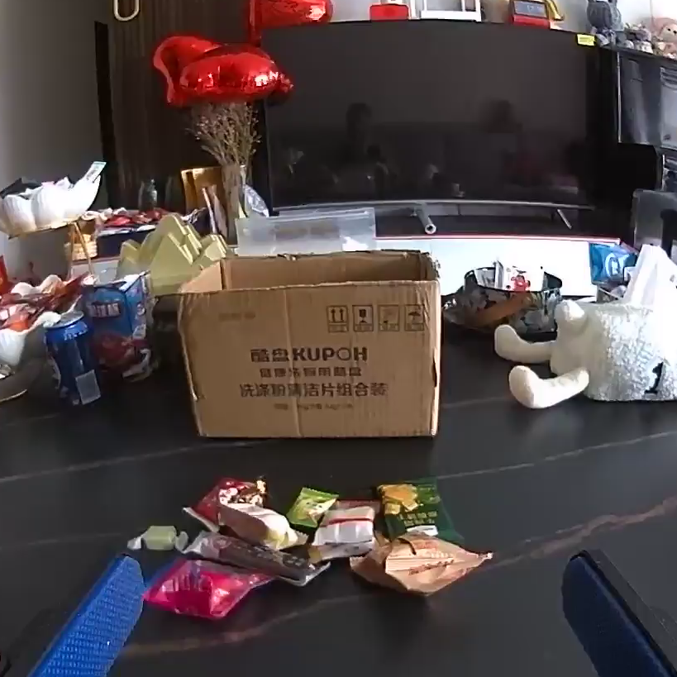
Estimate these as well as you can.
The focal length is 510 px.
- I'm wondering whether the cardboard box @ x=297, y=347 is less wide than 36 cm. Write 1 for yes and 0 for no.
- 1
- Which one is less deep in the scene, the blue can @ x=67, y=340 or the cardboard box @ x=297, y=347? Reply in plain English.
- The cardboard box is closest.
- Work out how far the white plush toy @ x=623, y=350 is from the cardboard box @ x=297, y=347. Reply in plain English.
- 34.4 cm or so.
